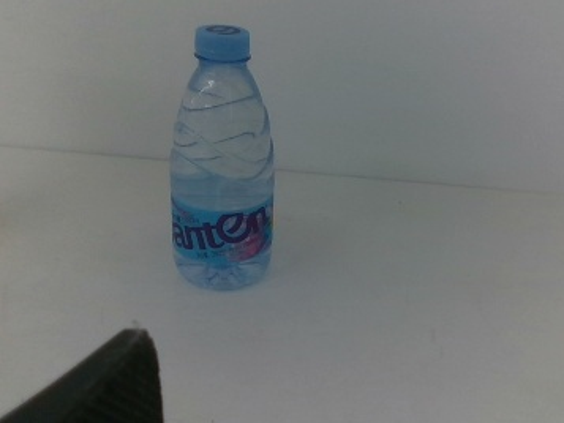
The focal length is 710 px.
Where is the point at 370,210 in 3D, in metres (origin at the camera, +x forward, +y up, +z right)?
(0.590, 0.001, 0.074)

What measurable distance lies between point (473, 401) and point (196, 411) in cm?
14.7

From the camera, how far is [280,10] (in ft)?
1.92

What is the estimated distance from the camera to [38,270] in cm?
48.2

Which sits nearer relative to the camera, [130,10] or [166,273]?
[166,273]

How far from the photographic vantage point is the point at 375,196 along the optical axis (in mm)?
613

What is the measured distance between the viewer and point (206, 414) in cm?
36.7

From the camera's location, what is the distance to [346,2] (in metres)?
0.57

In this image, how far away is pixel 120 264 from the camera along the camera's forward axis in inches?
19.40

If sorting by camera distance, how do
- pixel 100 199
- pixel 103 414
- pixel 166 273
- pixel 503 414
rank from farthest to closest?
pixel 100 199, pixel 166 273, pixel 503 414, pixel 103 414

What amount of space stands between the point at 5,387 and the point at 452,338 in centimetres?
25.2

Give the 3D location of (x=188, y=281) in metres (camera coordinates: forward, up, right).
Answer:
(0.478, -0.046, -0.061)

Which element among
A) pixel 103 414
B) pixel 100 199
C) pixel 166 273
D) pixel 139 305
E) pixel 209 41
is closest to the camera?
pixel 103 414

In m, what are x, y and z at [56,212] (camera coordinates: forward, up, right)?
(0.558, 0.000, -0.171)

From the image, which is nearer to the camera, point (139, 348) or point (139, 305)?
point (139, 348)

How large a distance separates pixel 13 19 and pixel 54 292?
27.5 centimetres

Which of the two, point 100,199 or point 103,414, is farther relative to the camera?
point 100,199

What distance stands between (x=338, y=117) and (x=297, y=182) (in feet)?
0.22

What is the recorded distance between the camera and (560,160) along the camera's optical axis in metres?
0.62

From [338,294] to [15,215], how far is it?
25.4 centimetres

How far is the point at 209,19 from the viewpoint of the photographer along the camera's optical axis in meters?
0.59

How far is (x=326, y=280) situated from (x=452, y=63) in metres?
0.23

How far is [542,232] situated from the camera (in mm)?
571
